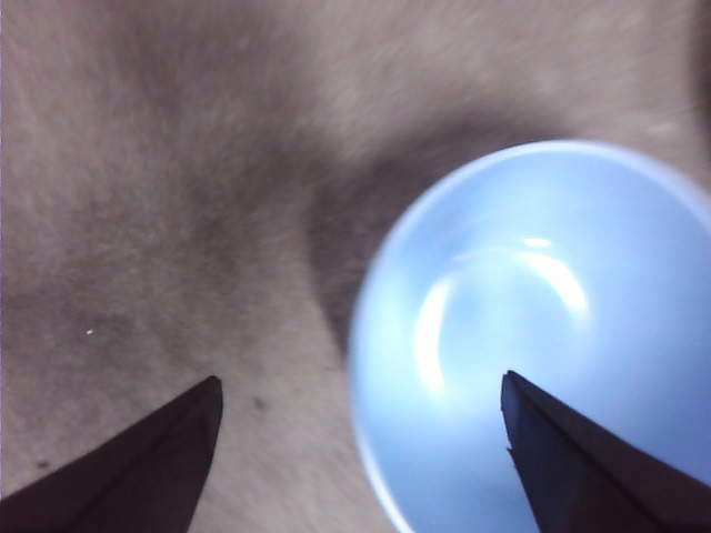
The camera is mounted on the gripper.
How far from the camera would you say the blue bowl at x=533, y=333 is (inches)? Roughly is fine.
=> Roughly 7 inches.
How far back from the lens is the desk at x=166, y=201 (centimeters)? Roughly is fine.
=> Approximately 18 centimeters.
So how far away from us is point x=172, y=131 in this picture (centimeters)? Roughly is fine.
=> 18 centimeters or so.
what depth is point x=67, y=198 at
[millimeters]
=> I'd estimate 175 millimeters.
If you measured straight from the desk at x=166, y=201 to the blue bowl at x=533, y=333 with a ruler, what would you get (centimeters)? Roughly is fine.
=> Just about 14 centimeters.
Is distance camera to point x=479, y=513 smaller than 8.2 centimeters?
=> No
